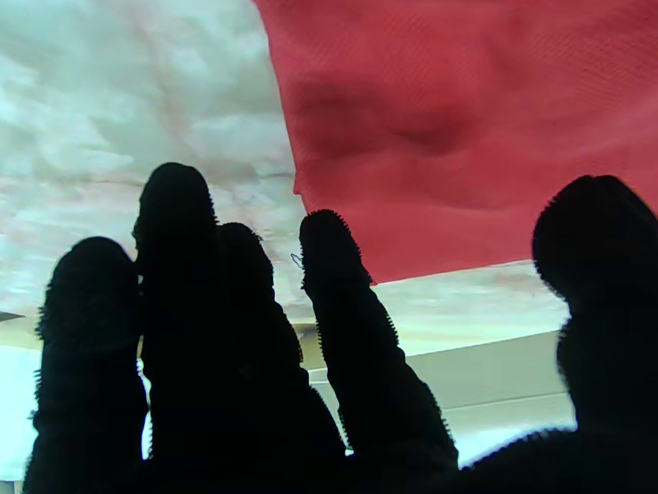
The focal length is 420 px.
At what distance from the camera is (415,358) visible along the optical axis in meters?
0.521

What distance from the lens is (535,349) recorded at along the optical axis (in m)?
0.496

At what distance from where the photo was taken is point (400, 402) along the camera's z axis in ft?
0.342

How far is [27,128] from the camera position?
14.7 cm

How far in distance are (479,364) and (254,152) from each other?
0.419 metres

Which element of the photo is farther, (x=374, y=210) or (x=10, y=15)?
(x=374, y=210)

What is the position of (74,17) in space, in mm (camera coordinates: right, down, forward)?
(-69, -62, 106)

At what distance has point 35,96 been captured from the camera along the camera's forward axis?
13.2cm

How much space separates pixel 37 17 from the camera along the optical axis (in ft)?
0.345

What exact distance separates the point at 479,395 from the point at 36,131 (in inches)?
18.84

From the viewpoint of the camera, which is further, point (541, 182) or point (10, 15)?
point (541, 182)

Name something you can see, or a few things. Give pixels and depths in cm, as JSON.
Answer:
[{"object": "cloth", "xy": [523, 76], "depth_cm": 13.8}]

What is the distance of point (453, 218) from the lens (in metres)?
0.234

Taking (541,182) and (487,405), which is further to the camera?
(487,405)

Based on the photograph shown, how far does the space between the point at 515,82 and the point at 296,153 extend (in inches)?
3.14

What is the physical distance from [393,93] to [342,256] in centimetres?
5.8

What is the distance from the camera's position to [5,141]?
0.504ft

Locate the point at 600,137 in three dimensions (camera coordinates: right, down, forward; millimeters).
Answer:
(102, -42, 171)
